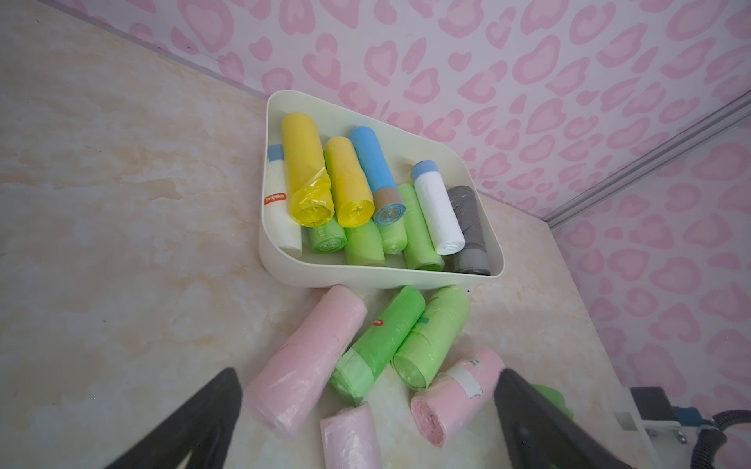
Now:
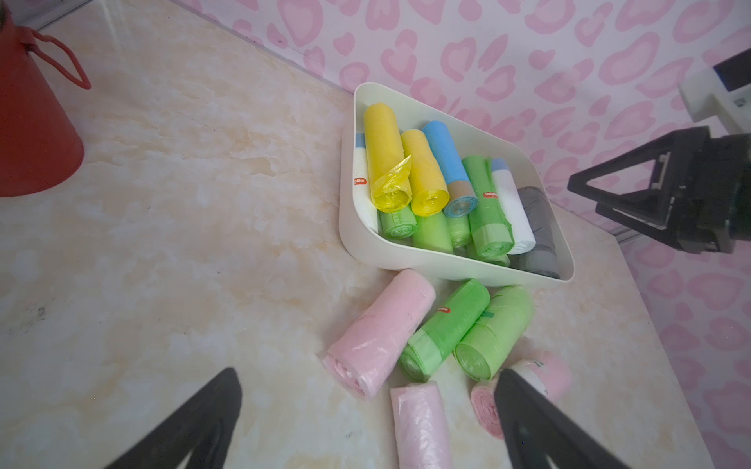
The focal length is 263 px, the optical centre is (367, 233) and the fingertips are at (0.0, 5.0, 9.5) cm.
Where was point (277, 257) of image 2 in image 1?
[183, 292]
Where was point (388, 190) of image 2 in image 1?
[306, 206]
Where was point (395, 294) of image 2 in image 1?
[321, 316]
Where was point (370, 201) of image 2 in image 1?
[290, 217]
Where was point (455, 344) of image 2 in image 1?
[391, 357]
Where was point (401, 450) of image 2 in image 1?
out of view
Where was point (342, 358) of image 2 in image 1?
[257, 399]
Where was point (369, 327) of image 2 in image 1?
[289, 358]
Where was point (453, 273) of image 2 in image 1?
[385, 283]
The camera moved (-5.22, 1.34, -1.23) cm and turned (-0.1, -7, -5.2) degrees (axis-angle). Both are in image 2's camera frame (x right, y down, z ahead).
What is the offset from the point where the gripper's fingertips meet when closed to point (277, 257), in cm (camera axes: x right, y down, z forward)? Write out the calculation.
In image 1: (183, 292)
Lens distortion: small
Corrected for the turn = (183, 292) rotated by (0.1, 7, 5.2) degrees = (223, 273)
Shift in x = 223 - 277 = -54 px
Pixels from centre = 223 - 367 = -144 px
Depth = (focal length * move right - pixels from centre * move ahead) / shift = (263 * (-5.22) - (-144) * (-1.23)) / (-54) = (-1372.86 - 177.12) / (-54) = -1549.98 / (-54) = 28.7 cm
Right of the camera ~ -9.8 cm
Down from the camera ~ 2.4 cm
Offset = (right, down, depth) - fingertips = (-9.8, 2.4, 28.7) - (0.0, 5.0, 9.5) = (-9.8, -2.6, 19.2) cm
Between the fingers? no
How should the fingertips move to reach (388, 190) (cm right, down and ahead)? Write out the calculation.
In image 1: (306, 206)
Lens distortion: small
Corrected for the turn = (306, 206) rotated by (0.1, 7, 5.2) degrees = (342, 202)
Shift in x = 342 - 388 = -46 px
Pixels from centre = 342 - 367 = -25 px
Depth = (focal length * move right - pixels from centre * move ahead) / shift = (263 * (-5.22) - (-25) * (-1.23)) / (-46) = (-1372.86 - 30.75) / (-46) = -1403.61 / (-46) = 30.5 cm
Right of the camera ~ 2.5 cm
Down from the camera ~ -4.6 cm
Offset = (right, down, depth) - fingertips = (2.5, -4.6, 30.5) - (0.0, 5.0, 9.5) = (2.5, -9.6, 21.0) cm
Between the fingers? no
